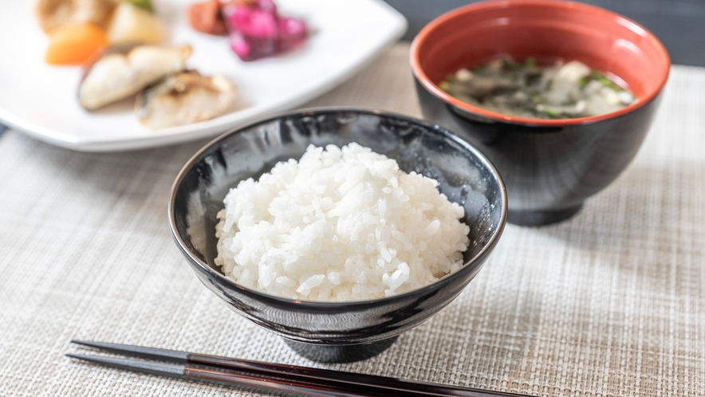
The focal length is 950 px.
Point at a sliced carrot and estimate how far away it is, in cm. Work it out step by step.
Pixel: (74, 44)
Edge pixels: (44, 56), (104, 33)
Span in pixels = √((104 − 44)² + (56 − 33)²) = 64 px
Real span ≈ 3.5 cm
Distance from the camera = focal length × real span / span in pixels = 950 × 3.5 / 64 = 52.0 cm
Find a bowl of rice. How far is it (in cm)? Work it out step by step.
Pixel: (336, 226)
Edge pixels: (171, 228), (504, 223)
Span in pixels = √((504 − 171)² + (228 − 223)²) = 333 px
Real span ≈ 11.6 cm
Distance from the camera = focal length × real span / span in pixels = 950 × 11.6 / 333 = 33.1 cm
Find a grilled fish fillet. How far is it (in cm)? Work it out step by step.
Pixel: (128, 72)
Edge pixels: (78, 93), (190, 46)
Span in pixels = √((190 − 78)² + (93 − 46)²) = 121 px
Real span ≈ 6.0 cm
Distance from the camera = focal length × real span / span in pixels = 950 × 6.0 / 121 = 47.1 cm
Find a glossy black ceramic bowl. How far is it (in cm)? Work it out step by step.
Pixel: (291, 143)
Edge pixels: (171, 224), (504, 219)
Span in pixels = √((504 − 171)² + (224 − 219)²) = 333 px
Real span ≈ 12.2 cm
Distance from the camera = focal length × real span / span in pixels = 950 × 12.2 / 333 = 34.8 cm
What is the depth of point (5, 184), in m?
0.441
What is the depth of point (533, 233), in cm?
40.7
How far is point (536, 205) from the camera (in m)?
0.394
